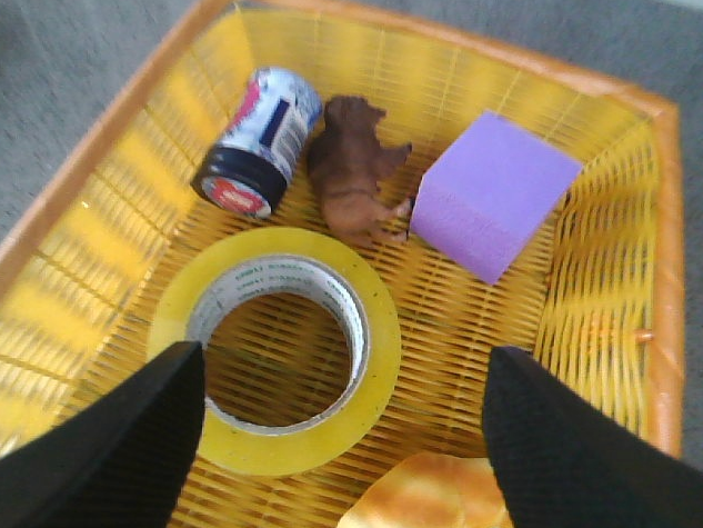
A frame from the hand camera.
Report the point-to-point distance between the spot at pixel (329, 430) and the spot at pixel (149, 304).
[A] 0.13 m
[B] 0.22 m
A
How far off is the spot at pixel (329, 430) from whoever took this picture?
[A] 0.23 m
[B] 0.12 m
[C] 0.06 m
A
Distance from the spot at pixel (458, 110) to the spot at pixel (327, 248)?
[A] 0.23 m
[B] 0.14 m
B
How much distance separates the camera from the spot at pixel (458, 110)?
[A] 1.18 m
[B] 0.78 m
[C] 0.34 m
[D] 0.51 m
C
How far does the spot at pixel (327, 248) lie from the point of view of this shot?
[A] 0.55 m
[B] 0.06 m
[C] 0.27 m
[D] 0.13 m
C
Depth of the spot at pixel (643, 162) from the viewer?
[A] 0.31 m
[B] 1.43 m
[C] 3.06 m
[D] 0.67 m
A
